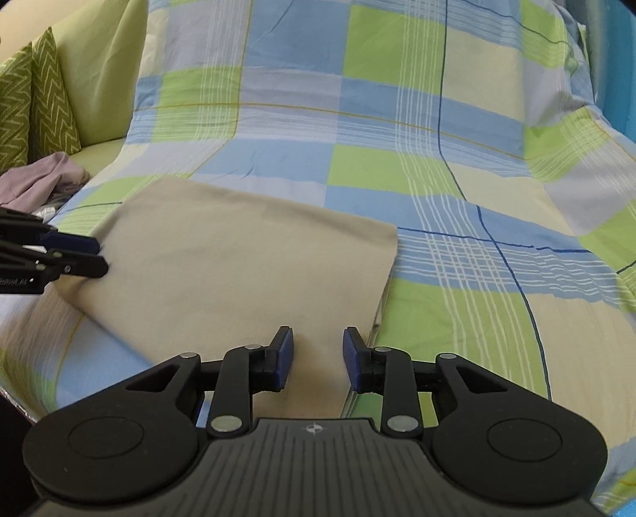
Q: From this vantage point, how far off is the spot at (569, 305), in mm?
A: 196 mm
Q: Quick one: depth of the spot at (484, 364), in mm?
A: 164 mm
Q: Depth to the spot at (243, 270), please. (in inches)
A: 8 in
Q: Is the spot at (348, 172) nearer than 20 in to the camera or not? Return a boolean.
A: true
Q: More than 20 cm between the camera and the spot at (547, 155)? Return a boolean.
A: true
